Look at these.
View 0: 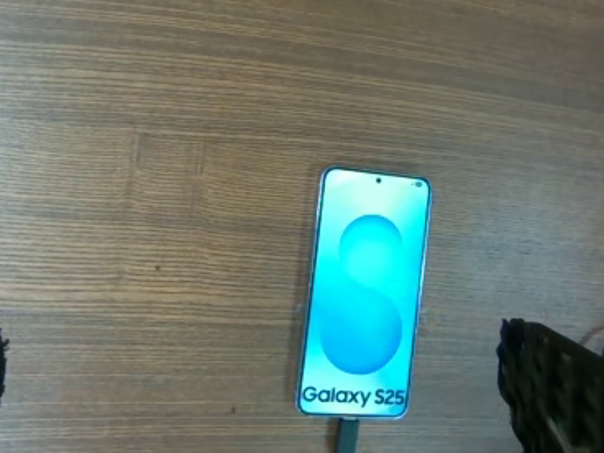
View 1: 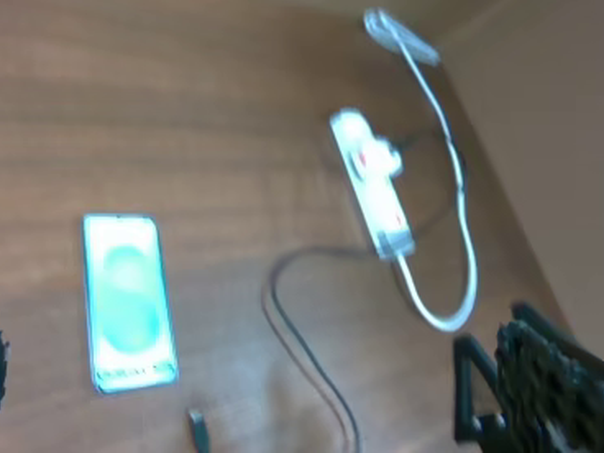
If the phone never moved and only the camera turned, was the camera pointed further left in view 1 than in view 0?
no

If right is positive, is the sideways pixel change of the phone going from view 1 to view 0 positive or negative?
positive

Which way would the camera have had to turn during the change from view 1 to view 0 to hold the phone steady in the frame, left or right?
right

